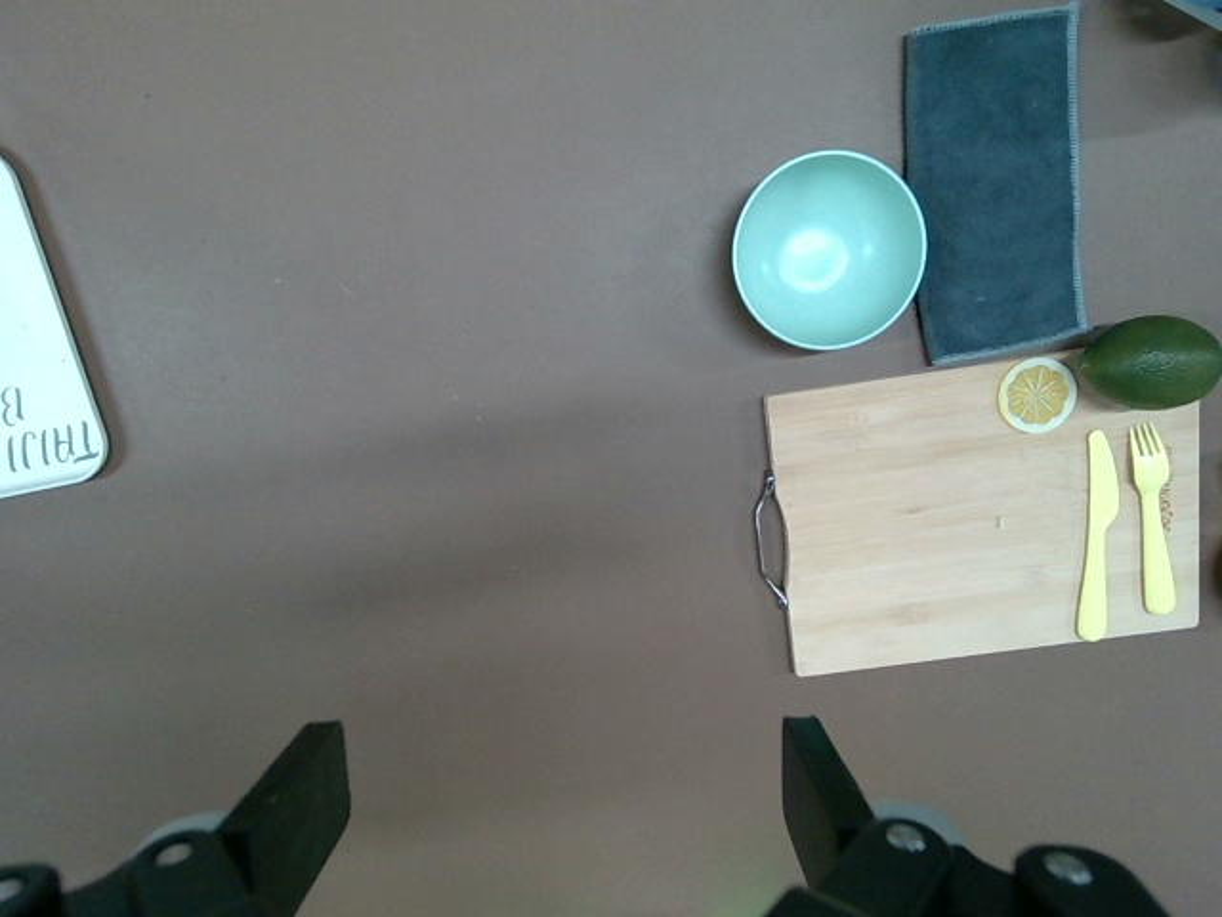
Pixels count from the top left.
> Is the mint green bowl's width under 2 in?
No
> For my lab report, what is the width of the lemon slice?
Approx. 2.3 in
> dist the mint green bowl at pixel 829,234 to the yellow fork at pixel 1152,469?
Approx. 12.3 in
